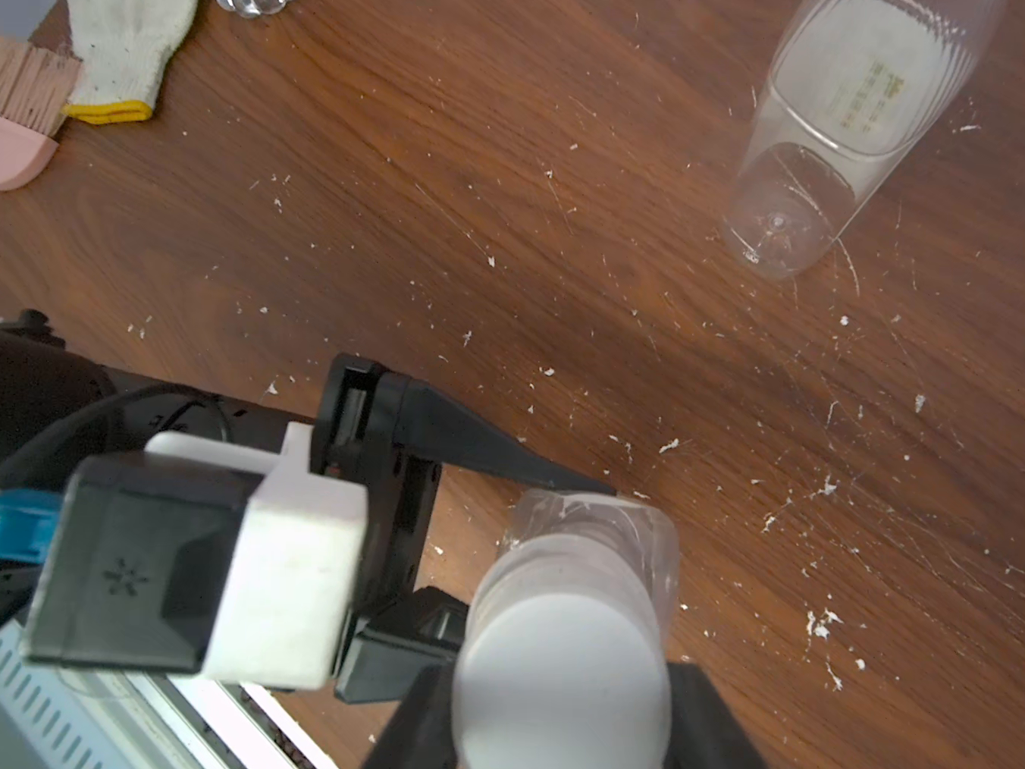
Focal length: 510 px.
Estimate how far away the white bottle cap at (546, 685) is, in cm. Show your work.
True span ≈ 3.5 cm
Endpoints: (454, 685), (668, 685)
Apparent span = 668 - 454 = 214 px
Distance from the camera = focal length × true span / apparent span = 510 × 3.5 / 214 = 8.3 cm
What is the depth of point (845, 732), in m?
0.267
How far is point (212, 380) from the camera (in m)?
0.349
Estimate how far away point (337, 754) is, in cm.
29.9
